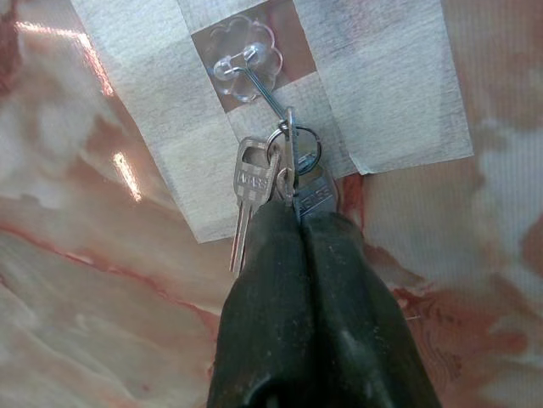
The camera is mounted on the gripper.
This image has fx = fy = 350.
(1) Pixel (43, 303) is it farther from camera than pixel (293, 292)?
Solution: Yes.
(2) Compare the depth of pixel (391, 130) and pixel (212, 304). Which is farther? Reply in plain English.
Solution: Pixel (212, 304), I'd say.
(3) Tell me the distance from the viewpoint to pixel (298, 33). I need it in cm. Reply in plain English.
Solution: Estimated at 9.3 cm.
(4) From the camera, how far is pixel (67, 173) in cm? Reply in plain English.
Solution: Looks like 13.5 cm.
